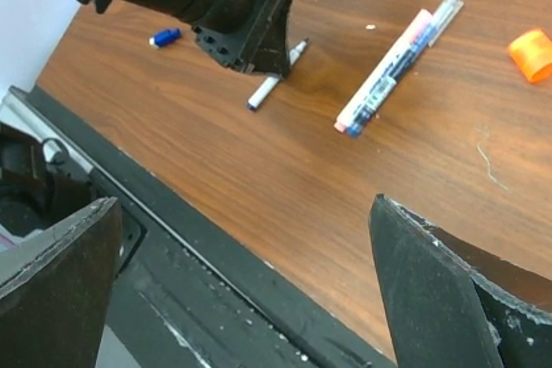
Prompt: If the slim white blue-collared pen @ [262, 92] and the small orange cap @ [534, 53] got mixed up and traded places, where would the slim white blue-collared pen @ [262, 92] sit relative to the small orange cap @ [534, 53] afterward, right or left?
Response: right

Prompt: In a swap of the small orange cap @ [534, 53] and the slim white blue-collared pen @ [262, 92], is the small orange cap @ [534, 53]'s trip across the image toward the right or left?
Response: left

